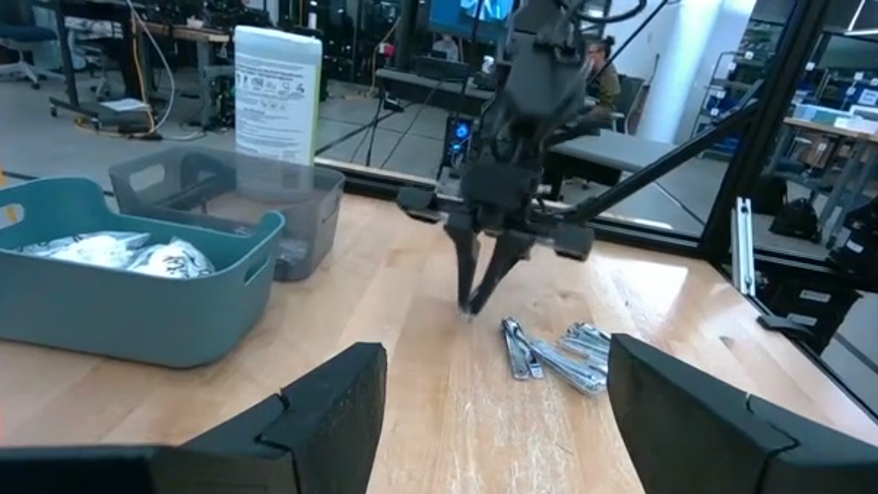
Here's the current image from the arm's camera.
Prompt: Sideways, where's the teal bin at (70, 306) compared to the fingertips? Use mm.
Response: left 250

Prompt: Tell me how far into the scene the teal bin sits, measured from the camera. Use mm.
Response: 294

